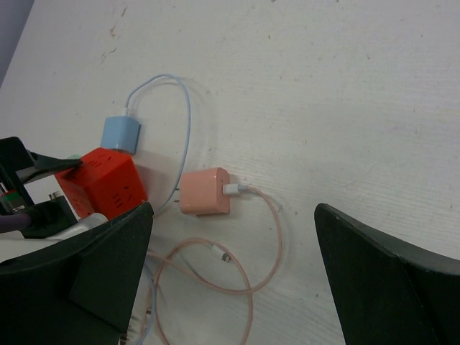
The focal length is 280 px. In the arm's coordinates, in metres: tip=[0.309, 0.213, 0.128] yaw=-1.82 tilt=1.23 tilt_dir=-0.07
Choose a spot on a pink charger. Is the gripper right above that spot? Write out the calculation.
Pink charger: pixel (202, 198)
Spot straight below the gripper: (293, 232)
Gap right in the picture ≈ -0.077 m
Gap up in the picture ≈ 0.033 m
Picture right, in the arm's axes = (cos(yaw), sin(yaw)) = (cos(-1.82), sin(-1.82)) = (-0.247, -0.969)
Picture up, in the arm's axes = (-sin(yaw), cos(yaw)) = (0.969, -0.247)
Move = gap right × picture right + gap up × picture up = -0.077 × (-0.247, -0.969) + 0.033 × (0.969, -0.247) = (0.051, 0.066) m
Target = tip + move = (0.309, 0.213) + (0.051, 0.066) = (0.360, 0.279) m
Length of the move = √(0.051² + 0.066²) = 0.083 m
Lined up (within 0.02 m)? 0.083 ≥ 0.02, so no
